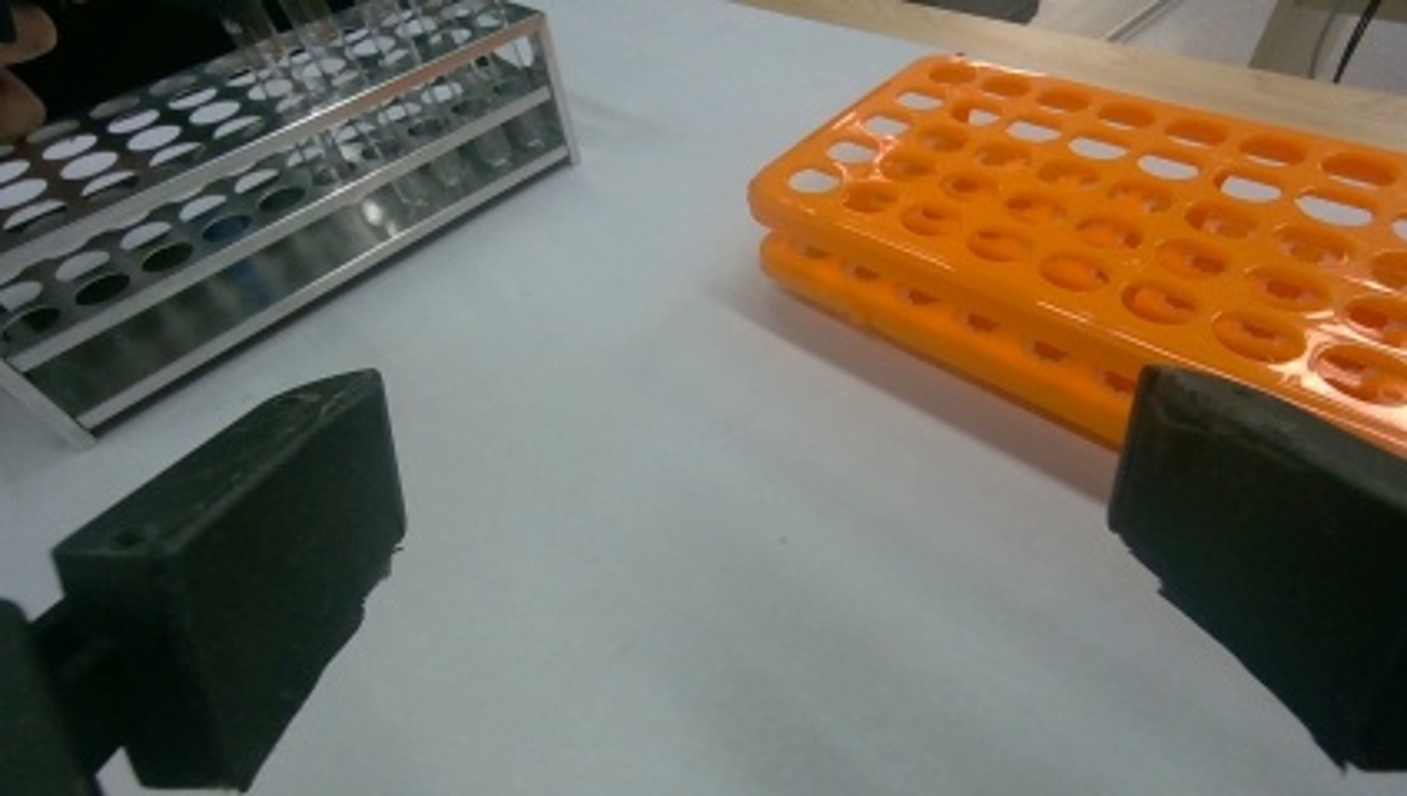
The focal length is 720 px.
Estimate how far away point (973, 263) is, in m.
0.207
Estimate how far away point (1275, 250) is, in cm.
19.6
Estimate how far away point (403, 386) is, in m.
0.269
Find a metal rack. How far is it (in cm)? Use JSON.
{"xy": [167, 227], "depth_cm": 27.9}
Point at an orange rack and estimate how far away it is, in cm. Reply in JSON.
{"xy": [1073, 233], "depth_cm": 21.0}
